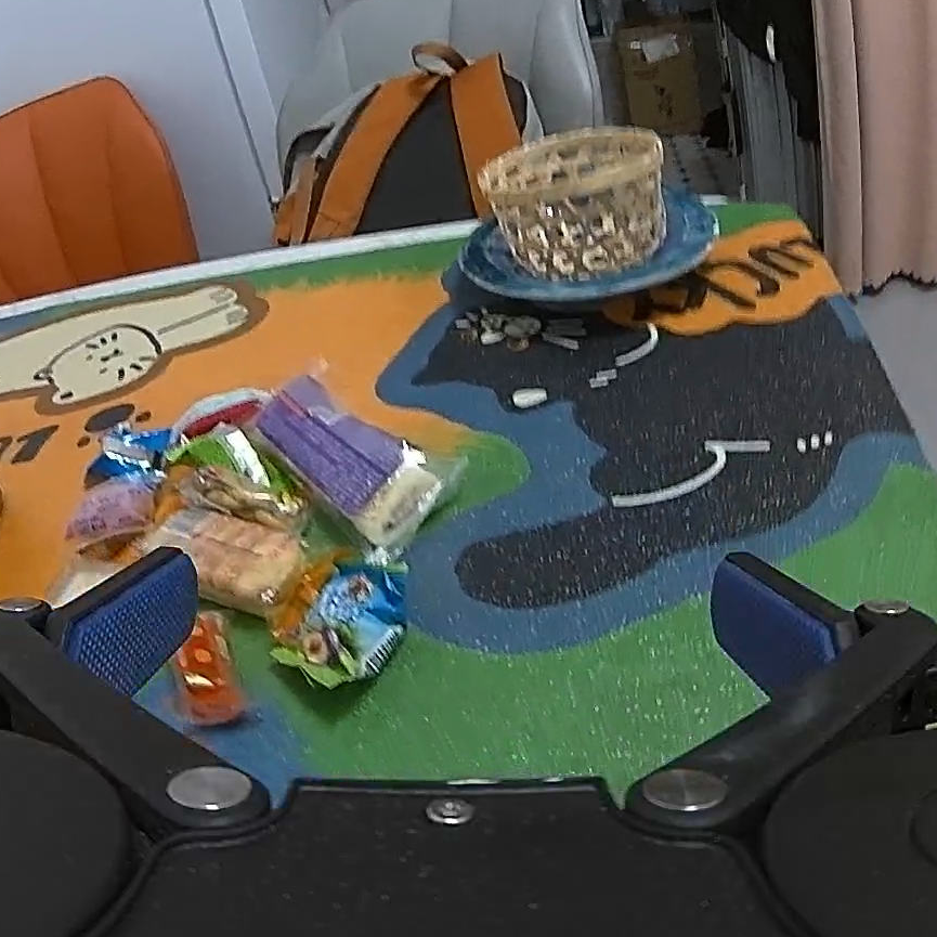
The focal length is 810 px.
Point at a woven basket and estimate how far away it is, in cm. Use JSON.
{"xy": [578, 206], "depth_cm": 43.7}
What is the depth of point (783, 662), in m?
0.099
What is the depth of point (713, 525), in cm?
31.1
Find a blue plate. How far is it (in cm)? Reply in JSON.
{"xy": [489, 265], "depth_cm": 49.0}
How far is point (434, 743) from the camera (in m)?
0.254
